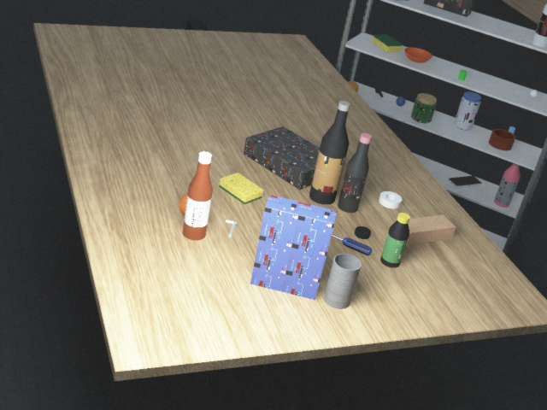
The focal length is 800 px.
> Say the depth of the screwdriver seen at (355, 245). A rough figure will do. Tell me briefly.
About 2.1 m from the camera.
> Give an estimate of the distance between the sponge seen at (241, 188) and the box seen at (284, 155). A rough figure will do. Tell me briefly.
Around 0.2 m, point to point.
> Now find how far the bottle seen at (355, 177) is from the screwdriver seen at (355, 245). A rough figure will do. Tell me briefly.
Roughly 0.2 m.
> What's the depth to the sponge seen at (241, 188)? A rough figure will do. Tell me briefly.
2.2 m.
